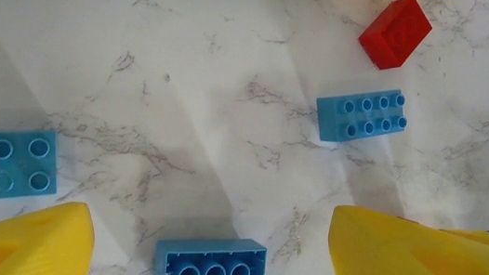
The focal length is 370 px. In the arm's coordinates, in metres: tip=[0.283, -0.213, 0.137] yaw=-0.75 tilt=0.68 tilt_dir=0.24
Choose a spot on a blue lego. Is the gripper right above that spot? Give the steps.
Blue lego: pixel (195, 271)
Spot straight below the gripper: (123, 168)
Offset right in the image ≈ 0.038 m
Offset up in the image ≈ -0.057 m
Image right, in the arm's axes = (cos(yaw), sin(yaw)) = (cos(-0.75), sin(-0.75)) = (0.732, -0.682)
Image up, in the arm's axes = (-sin(yaw), cos(yaw)) = (0.682, 0.732)
Move = offset right * image right + offset up * image up = 0.038 * (0.732, -0.682) + (-0.057) * (0.682, 0.732) = (-0.011, -0.068) m
Target = tip + move = (0.283, -0.213) + (-0.011, -0.068) = (0.272, -0.281) m
Length of the move = sqrt((-0.011)^2 + (-0.068)^2) = 0.069 m
Lined up (within 0.02 m)? 0.069 >= 0.02, so no
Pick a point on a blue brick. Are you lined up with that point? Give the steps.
Blue brick: pixel (19, 158)
Spot straight below the gripper: (123, 168)
Offset right in the image ≈ -0.052 m
Offset up in the image ≈ 0.009 m
Image right, in the arm's axes = (cos(yaw), sin(yaw)) = (cos(-0.75), sin(-0.75)) = (0.732, -0.682)
Image up, in the arm's axes = (-sin(yaw), cos(yaw)) = (0.682, 0.732)
Move = offset right * image right + offset up * image up = -0.052 * (0.732, -0.682) + 0.009 * (0.682, 0.732) = (-0.032, 0.042) m
Target = tip + move = (0.283, -0.213) + (-0.032, 0.042) = (0.251, -0.171) m
Length of the move = sqrt((-0.032)^2 + 0.042^2) = 0.053 m
Lined up (within 0.02 m)? 0.053 >= 0.02, so no
